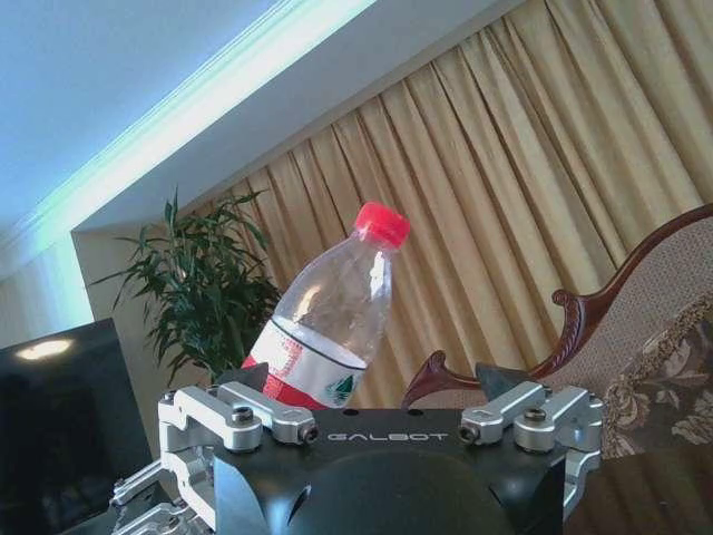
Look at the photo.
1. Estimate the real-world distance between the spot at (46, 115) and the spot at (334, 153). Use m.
1.48
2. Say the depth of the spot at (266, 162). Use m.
2.89
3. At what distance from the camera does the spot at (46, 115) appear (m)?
1.98
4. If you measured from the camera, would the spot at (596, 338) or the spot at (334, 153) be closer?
spot at (596, 338)
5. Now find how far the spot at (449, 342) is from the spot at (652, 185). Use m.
1.23
